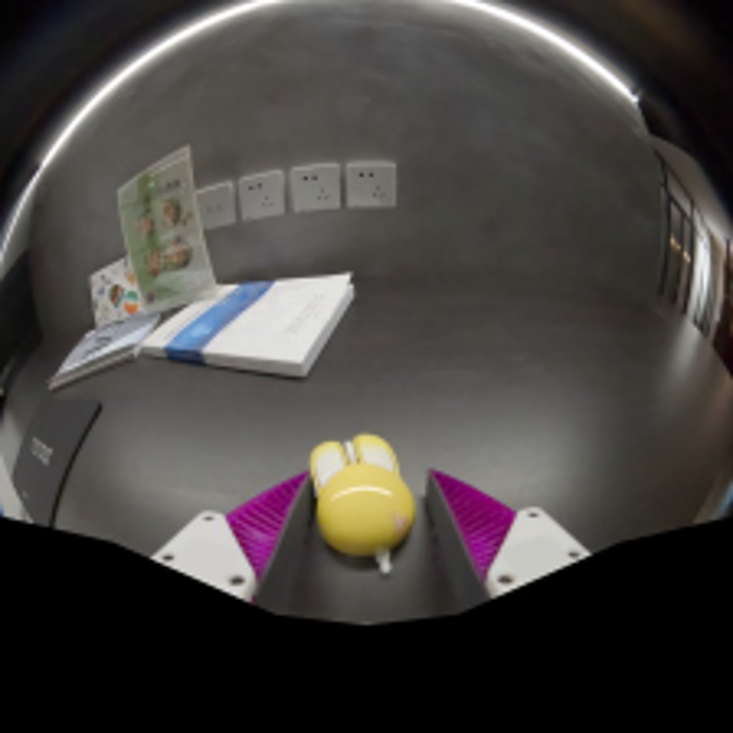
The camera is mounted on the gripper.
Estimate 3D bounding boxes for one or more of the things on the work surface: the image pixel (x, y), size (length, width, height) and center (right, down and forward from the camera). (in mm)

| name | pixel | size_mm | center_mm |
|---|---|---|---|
| yellow bunny toy | [364, 508] | [88, 54, 50] | [-3, 83, 163] |

